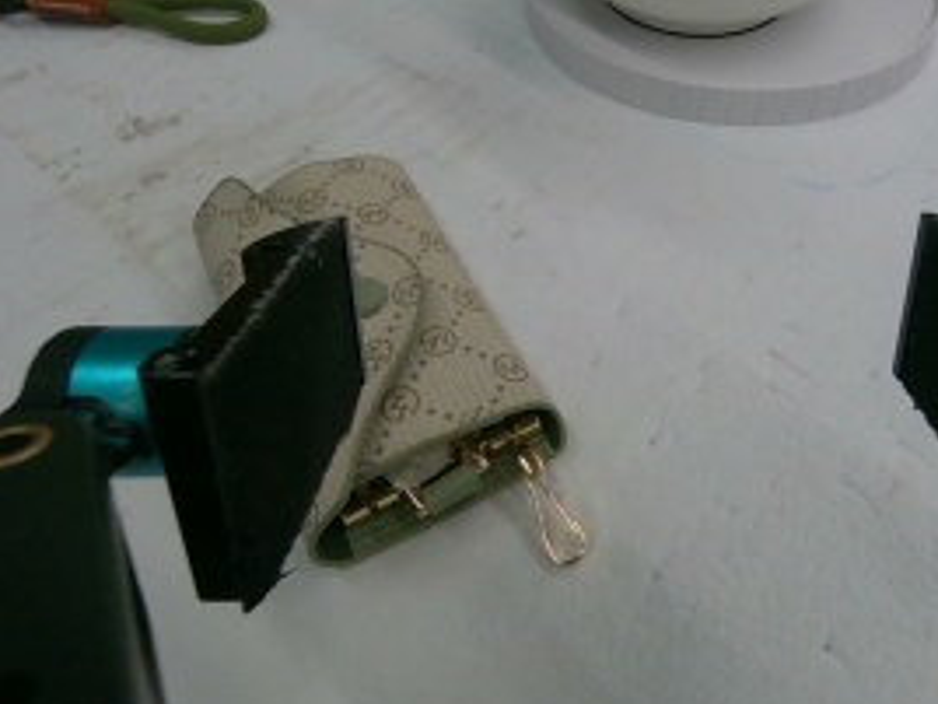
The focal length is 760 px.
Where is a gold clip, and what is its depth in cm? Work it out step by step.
Position in the image: (530, 464)
Opposite edges: (522, 454), (573, 557)
Span in pixels = √((573 − 522)² + (557 − 454)²) = 115 px
Physical span ≈ 2.6 cm
Depth = focal length × physical span / span in pixels = 760 × 2.6 / 115 = 17.2 cm
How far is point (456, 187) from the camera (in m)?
0.246
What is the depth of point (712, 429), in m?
0.190
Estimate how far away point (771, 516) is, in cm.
17.4
